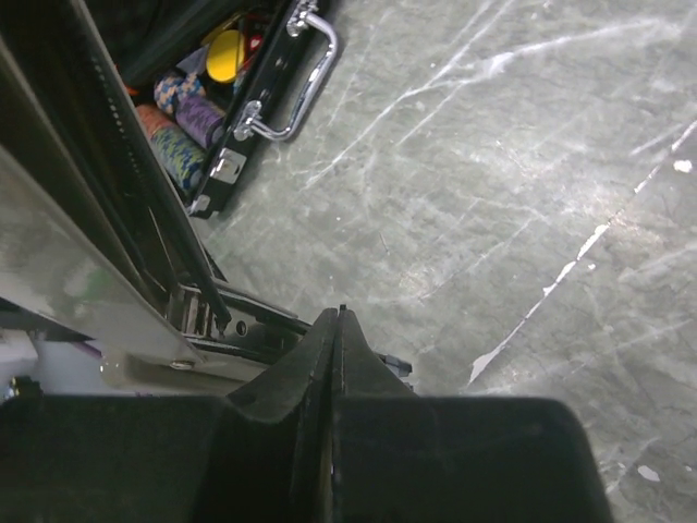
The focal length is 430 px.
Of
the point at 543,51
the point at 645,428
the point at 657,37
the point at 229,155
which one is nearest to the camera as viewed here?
the point at 645,428

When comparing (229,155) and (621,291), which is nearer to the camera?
(621,291)

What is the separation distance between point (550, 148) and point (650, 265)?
0.081 metres

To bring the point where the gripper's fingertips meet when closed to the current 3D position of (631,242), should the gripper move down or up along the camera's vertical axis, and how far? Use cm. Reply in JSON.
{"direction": "up", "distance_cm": 2.7}

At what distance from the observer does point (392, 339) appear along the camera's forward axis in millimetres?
281

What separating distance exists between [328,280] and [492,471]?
29.3 centimetres

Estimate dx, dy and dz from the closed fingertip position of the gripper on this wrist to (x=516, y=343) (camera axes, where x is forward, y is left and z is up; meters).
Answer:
(0.084, -0.093, -0.028)

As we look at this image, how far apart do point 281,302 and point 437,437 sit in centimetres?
32.5

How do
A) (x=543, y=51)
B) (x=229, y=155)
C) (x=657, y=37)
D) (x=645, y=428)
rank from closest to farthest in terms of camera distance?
(x=645, y=428) → (x=657, y=37) → (x=543, y=51) → (x=229, y=155)

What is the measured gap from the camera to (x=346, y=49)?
34.6 centimetres

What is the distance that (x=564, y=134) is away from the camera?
0.769ft

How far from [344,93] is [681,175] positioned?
23.5 cm

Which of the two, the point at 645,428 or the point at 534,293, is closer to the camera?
the point at 645,428

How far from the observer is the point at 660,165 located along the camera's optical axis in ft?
0.674

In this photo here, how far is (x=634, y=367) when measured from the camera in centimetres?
20.0

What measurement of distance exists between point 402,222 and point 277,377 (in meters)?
0.217

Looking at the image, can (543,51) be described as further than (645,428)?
Yes

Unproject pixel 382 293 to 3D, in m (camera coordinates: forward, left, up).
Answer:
(0.291, -0.018, -0.023)

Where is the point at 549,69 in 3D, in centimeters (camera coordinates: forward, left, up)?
(24.5, -11.1, 11.0)

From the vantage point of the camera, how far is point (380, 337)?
0.940 feet

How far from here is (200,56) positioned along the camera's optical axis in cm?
43.2

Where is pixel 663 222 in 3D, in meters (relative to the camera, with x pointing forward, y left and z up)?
(0.201, -0.146, 0.017)

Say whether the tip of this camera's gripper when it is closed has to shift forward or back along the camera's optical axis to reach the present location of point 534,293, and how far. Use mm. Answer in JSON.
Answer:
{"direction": "forward", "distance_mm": 83}

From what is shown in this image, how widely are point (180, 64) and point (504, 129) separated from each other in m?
0.360

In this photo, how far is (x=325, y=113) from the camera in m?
0.350

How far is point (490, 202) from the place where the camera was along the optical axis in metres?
0.254

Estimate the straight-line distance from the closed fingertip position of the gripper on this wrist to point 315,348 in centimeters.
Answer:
4.9
